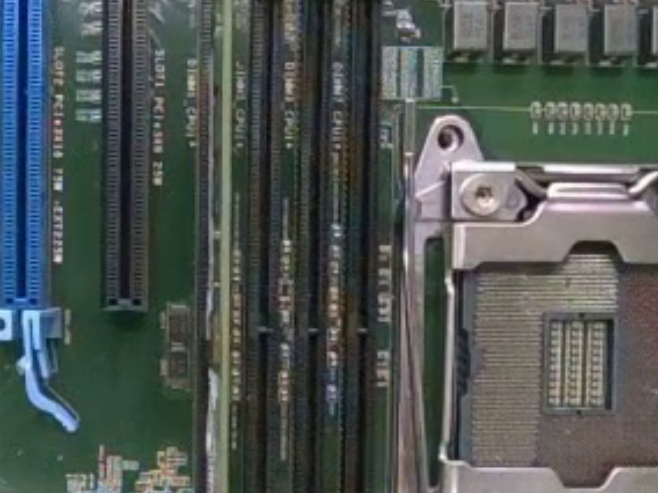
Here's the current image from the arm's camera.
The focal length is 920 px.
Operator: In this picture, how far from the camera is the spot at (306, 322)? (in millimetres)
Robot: 190mm from the camera.
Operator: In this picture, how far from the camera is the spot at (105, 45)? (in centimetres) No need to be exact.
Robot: I'd estimate 18cm.
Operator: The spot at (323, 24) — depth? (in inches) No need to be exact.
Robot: I'd estimate 8in.
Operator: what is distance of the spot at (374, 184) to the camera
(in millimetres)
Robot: I'd say 193mm.
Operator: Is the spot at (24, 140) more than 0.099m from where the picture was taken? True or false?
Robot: true
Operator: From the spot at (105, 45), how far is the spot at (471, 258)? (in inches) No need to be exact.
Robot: 3in or so.
